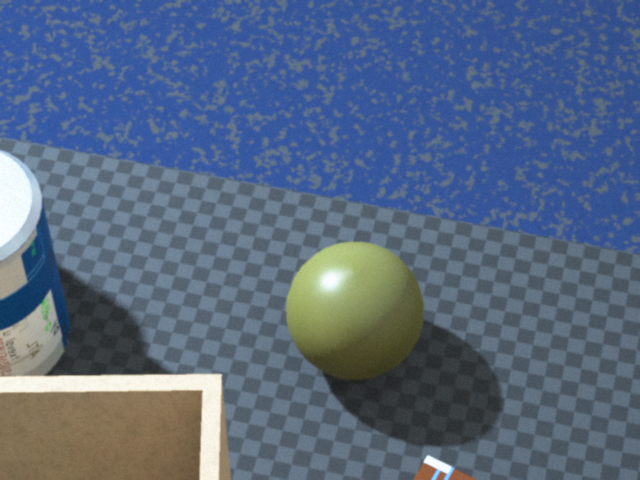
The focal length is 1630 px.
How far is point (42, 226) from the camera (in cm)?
74.0
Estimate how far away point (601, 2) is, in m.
2.056
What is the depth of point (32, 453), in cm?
64.0
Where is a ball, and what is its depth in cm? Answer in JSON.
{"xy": [355, 310], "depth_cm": 75.7}
